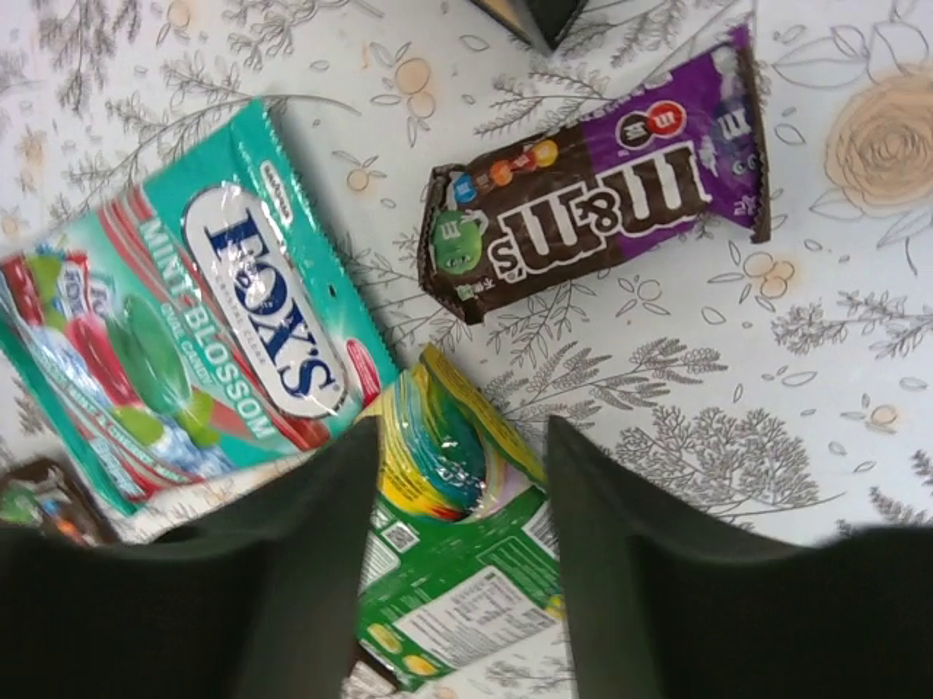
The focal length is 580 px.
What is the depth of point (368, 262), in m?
0.228
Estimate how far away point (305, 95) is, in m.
0.211
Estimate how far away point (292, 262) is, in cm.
22.0
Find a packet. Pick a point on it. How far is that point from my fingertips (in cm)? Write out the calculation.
Where the fingertips would meet: pixel (461, 429), depth ≈ 14.9 cm
Packet: pixel (193, 338), depth ≈ 23.0 cm
Ahead = object depth - fingertip depth = 23.0 - 14.9 = 8.1 cm
Right of the fingertips ≈ -10.9 cm
Down from the fingertips ≈ -2.6 cm
Straight-line distance = sqrt(ahead^2 + right^2 + down^2) = sqrt(8.1^2 + (-10.9)^2 + (-2.6)^2) = 13.8 cm
